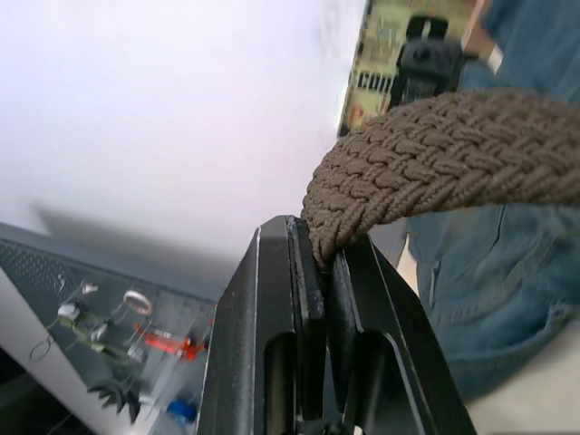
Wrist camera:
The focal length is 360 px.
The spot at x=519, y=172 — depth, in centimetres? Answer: 6.3
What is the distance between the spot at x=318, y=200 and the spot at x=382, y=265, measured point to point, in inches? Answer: 0.8
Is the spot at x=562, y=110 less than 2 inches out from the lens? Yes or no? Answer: no
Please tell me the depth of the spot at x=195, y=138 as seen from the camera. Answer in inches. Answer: 32.7
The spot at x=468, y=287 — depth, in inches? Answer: 14.0
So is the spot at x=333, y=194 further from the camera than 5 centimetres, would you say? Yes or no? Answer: yes
